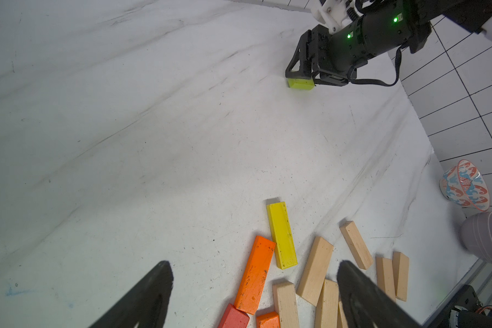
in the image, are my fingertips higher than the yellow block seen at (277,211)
No.
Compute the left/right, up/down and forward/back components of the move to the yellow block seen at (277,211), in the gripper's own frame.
4.2 cm right / 10.3 cm down / 16.5 cm forward.
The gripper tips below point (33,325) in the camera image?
No.
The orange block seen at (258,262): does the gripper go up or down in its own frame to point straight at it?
Down.
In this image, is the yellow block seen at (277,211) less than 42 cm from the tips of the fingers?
Yes.
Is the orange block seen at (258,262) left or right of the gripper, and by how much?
1.2 cm right.
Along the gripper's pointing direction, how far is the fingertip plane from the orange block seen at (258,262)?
11.0 cm.
